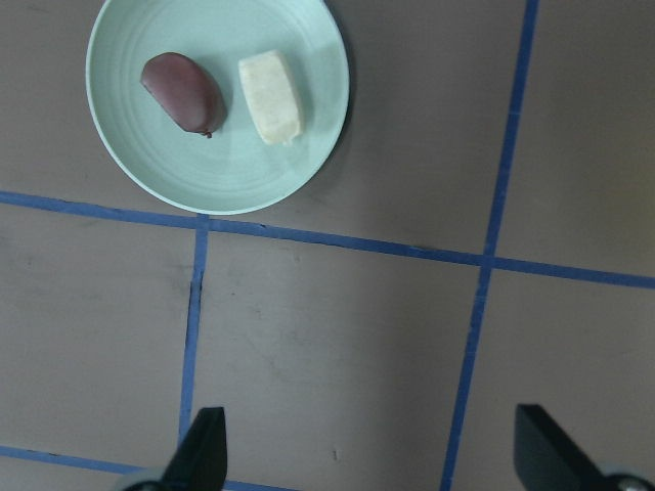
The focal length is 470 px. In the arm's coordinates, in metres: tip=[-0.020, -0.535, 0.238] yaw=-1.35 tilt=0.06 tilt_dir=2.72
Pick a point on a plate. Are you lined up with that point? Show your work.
Plate: pixel (228, 173)
Where the gripper would land: (354, 271)
Offset right in the picture ≈ -0.103 m
Offset up in the picture ≈ 0.084 m
Picture right, in the arm's axes = (cos(yaw), sin(yaw)) = (cos(-1.35), sin(-1.35)) = (0.219, -0.976)
Picture up, in the arm's axes = (-sin(yaw), cos(yaw)) = (0.976, 0.219)
Move = offset right · picture right + offset up · picture up = -0.103 · (0.219, -0.976) + 0.084 · (0.976, 0.219) = (0.059, 0.119) m
Target = tip + move = (-0.020, -0.535) + (0.059, 0.119) = (0.039, -0.416) m
Distance to move = √(0.059² + 0.119²) = 0.133 m
Lined up (within 0.02 m)? 0.133 ≥ 0.02, so no
